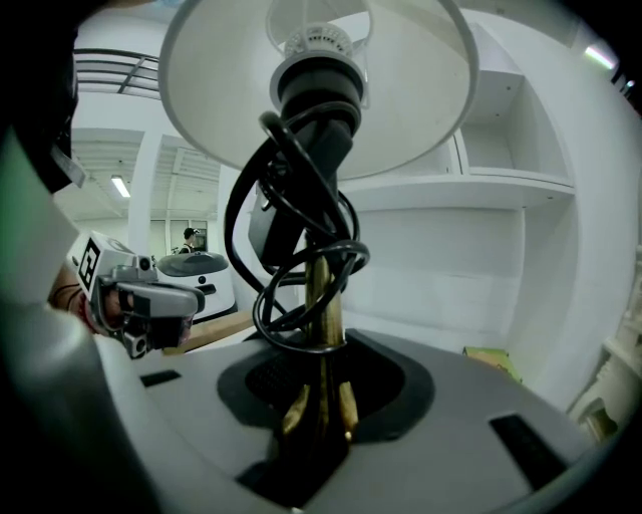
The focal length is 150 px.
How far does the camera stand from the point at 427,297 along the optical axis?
0.453 meters

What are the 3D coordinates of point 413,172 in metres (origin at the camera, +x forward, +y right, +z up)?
(0.440, 0.314, 0.288)

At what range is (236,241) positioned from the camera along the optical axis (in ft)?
3.886

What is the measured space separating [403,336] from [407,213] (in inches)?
17.67

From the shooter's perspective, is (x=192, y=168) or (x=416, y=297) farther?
(x=192, y=168)

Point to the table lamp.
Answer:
(319,88)

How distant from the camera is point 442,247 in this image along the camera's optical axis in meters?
0.420

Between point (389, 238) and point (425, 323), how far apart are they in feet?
1.100

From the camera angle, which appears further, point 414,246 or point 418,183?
point 414,246

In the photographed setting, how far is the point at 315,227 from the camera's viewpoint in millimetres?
87

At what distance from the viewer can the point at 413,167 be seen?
0.438 metres

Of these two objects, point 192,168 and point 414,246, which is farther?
point 192,168

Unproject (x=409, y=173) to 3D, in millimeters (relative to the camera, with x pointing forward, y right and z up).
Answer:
(448, 303, 287)

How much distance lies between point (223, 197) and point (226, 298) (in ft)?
3.647

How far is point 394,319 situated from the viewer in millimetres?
516

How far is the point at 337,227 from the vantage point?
89mm

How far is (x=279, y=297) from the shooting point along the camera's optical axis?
2.399 feet

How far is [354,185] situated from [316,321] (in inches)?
12.59
